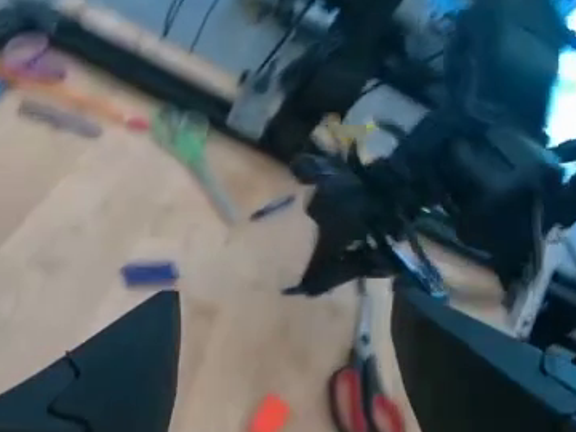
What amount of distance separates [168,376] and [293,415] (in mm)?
361

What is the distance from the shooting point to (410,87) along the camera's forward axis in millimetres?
1074

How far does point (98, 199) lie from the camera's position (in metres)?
0.491

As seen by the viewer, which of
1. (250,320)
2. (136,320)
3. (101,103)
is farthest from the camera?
(101,103)

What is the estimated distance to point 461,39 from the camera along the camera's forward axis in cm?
39.7

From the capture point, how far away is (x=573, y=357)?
2.707 ft

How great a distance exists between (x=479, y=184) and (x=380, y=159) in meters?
0.094

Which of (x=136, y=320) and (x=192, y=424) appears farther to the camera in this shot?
(x=192, y=424)

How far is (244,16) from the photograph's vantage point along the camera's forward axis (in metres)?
3.344

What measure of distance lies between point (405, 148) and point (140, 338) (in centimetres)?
37.4

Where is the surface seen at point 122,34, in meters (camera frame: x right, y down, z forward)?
(-0.242, -0.265, 0.739)

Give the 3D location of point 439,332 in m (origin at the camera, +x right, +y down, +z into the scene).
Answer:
(0.025, 0.019, 0.088)

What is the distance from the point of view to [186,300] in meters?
0.457

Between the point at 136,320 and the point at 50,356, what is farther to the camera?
the point at 50,356

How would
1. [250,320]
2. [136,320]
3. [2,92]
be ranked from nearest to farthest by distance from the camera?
[136,320] → [250,320] → [2,92]

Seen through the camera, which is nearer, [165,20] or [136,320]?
[136,320]

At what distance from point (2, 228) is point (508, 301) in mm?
629

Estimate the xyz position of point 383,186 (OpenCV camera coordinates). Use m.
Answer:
(0.075, -0.023, 0.422)

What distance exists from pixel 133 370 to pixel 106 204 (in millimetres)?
449

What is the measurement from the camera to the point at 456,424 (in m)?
0.083

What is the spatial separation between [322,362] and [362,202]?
0.547ft

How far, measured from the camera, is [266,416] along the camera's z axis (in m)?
0.408

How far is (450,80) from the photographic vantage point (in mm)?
401
